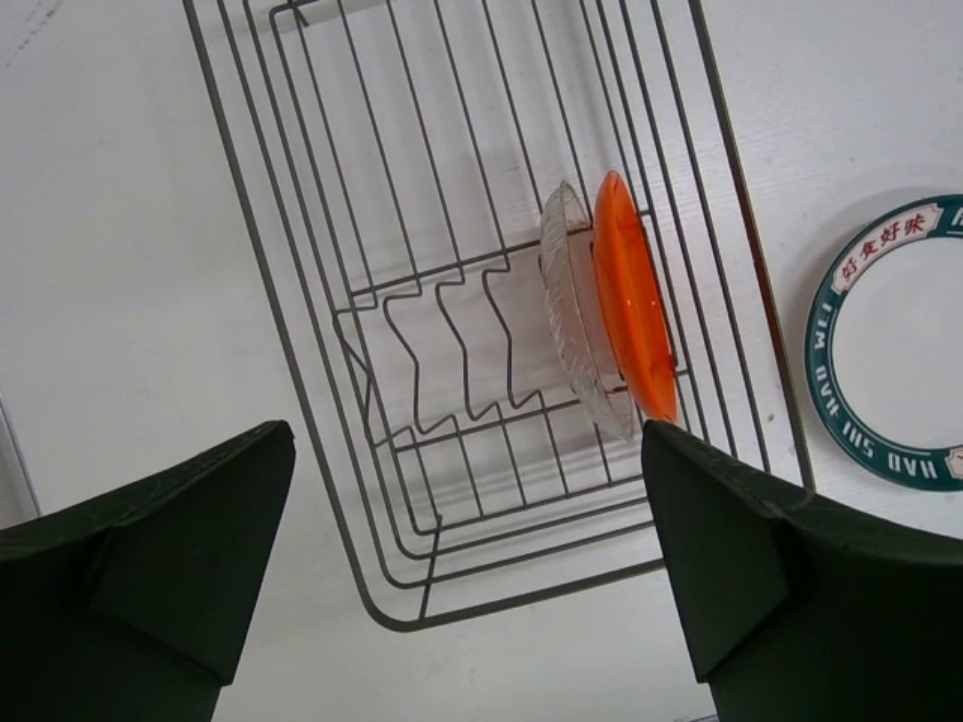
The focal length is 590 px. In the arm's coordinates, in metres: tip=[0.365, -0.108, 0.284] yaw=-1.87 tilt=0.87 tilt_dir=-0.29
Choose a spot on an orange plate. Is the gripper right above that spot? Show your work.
Orange plate: pixel (626, 282)
Where the gripper would land: (481, 386)
Offset right in the image: about 0.072 m
Offset up in the image: about 0.055 m
Image right, in the arm's axes = (cos(yaw), sin(yaw)) = (cos(-1.87), sin(-1.87)) = (-0.295, -0.956)
Image up, in the arm's axes = (-sin(yaw), cos(yaw)) = (0.956, -0.295)
Move = offset right * image right + offset up * image up = 0.072 * (-0.295, -0.956) + 0.055 * (0.956, -0.295) = (0.031, -0.085) m
Goal = tip + move = (0.365, -0.108) + (0.031, -0.085) = (0.396, -0.193) m
Distance to move = sqrt(0.031^2 + (-0.085)^2) = 0.090 m
Lined up (within 0.02 m)? 0.090 >= 0.02, so no
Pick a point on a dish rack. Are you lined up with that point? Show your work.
Dish rack: pixel (402, 134)
Where the gripper would land: (481, 386)
Offset right in the image: about -0.053 m
Offset up in the image: about 0.173 m
Image right, in the arm's axes = (cos(yaw), sin(yaw)) = (cos(-1.87), sin(-1.87)) = (-0.295, -0.956)
Image up, in the arm's axes = (-sin(yaw), cos(yaw)) = (0.956, -0.295)
Move = offset right * image right + offset up * image up = -0.053 * (-0.295, -0.956) + 0.173 * (0.956, -0.295) = (0.181, 0.000) m
Goal = tip + move = (0.365, -0.108) + (0.181, 0.000) = (0.546, -0.108) m
Distance to move = sqrt(0.181^2 + 0.000^2) = 0.181 m
Lined up (within 0.02 m)? 0.181 >= 0.02, so no
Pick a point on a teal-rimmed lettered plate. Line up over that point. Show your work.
Teal-rimmed lettered plate: pixel (884, 339)
Where the gripper would land: (481, 386)
Offset right in the image: about 0.283 m
Offset up in the image: about 0.031 m
Image right, in the arm's axes = (cos(yaw), sin(yaw)) = (cos(-1.87), sin(-1.87)) = (-0.295, -0.956)
Image up, in the arm's axes = (-sin(yaw), cos(yaw)) = (0.956, -0.295)
Move = offset right * image right + offset up * image up = 0.283 * (-0.295, -0.956) + 0.031 * (0.956, -0.295) = (-0.054, -0.280) m
Goal = tip + move = (0.365, -0.108) + (-0.054, -0.280) = (0.311, -0.388) m
Distance to move = sqrt((-0.054)^2 + (-0.280)^2) = 0.285 m
Already lined up (within 0.02 m)? 0.285 >= 0.02, so no
